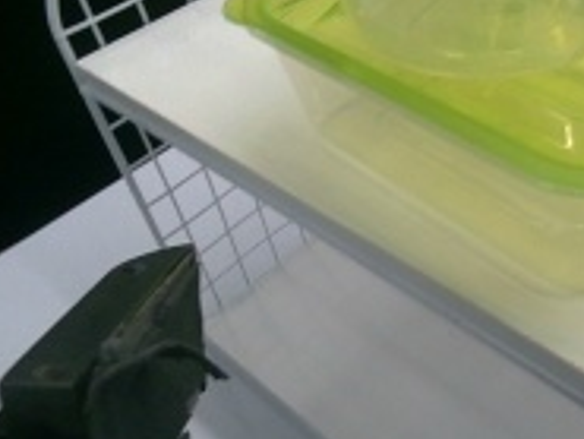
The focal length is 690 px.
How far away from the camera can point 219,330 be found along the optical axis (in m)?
0.44

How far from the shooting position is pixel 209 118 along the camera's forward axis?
270 mm

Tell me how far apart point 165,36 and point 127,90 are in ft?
0.15

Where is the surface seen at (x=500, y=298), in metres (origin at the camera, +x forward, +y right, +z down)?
(0.174, 0.055, 0.021)

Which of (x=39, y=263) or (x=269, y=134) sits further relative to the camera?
(x=39, y=263)

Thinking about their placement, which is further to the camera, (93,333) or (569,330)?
(569,330)

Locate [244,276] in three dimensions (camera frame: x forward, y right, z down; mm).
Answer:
(470, -30, 39)

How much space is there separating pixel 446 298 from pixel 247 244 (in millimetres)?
328

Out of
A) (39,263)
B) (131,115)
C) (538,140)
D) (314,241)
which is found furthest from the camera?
(39,263)

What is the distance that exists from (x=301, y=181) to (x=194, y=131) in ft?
0.19

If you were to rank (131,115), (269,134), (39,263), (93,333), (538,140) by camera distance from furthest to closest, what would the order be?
1. (39,263)
2. (131,115)
3. (269,134)
4. (538,140)
5. (93,333)

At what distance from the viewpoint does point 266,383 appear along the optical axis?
39.7 centimetres

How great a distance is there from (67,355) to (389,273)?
0.14 metres

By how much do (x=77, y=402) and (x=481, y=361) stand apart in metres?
0.34

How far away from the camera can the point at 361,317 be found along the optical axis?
0.42 metres

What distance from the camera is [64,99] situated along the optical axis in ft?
3.73

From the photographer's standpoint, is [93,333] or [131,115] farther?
[131,115]

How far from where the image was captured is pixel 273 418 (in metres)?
0.40

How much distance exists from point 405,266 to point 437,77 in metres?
0.05

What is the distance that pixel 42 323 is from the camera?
0.50 m

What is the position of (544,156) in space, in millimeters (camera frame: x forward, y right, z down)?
(138, 53, -13)

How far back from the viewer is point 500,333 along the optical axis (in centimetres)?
17.2

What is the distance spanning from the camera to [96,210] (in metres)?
0.58
